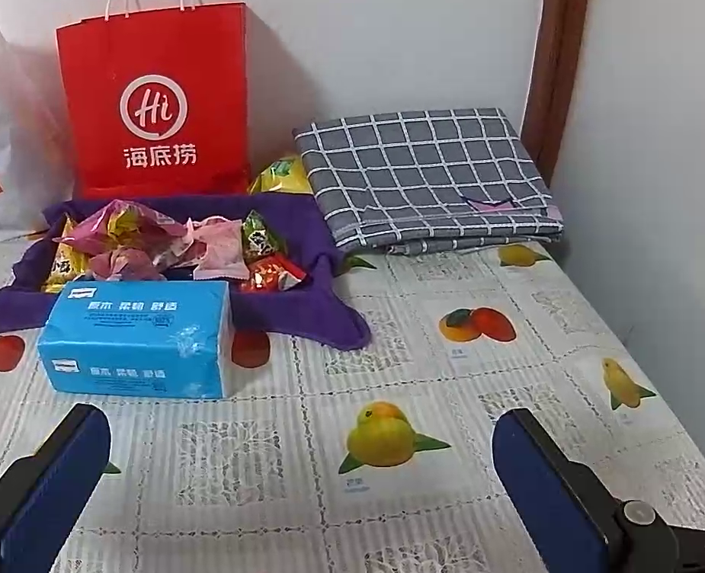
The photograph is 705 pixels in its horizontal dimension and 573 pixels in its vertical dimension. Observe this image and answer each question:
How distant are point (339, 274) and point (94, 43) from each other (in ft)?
1.307

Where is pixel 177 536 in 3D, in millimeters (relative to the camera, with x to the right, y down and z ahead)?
(-110, 164, 260)

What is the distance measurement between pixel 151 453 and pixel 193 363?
0.078 m

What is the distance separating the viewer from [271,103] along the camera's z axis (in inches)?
24.96

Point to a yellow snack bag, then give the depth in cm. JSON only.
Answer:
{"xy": [282, 174], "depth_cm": 60.5}

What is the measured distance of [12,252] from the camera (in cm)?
49.6

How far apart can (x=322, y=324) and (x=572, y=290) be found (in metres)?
0.311

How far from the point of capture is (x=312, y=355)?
1.354 ft

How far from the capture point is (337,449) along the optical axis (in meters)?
0.334

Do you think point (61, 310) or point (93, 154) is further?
point (93, 154)

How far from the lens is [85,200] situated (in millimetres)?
544

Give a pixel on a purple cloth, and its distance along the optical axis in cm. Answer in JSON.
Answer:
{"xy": [323, 315], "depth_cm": 42.2}

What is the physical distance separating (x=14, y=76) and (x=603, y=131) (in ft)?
2.681

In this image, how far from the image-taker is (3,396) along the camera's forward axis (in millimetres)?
324

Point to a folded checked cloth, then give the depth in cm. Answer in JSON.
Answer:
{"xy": [422, 174], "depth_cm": 63.1}

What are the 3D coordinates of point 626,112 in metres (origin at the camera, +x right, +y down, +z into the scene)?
(0.392, -0.239, 0.548)

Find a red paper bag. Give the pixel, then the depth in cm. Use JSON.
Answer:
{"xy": [156, 102], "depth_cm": 49.4}

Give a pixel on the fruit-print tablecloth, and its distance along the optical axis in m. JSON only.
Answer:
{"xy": [293, 521], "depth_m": 0.281}

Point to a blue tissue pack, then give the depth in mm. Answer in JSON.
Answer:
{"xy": [139, 337], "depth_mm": 328}

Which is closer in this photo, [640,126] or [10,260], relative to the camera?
[10,260]

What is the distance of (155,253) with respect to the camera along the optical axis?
17.65 inches

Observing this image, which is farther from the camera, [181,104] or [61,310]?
[181,104]

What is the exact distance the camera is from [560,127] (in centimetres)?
68.8
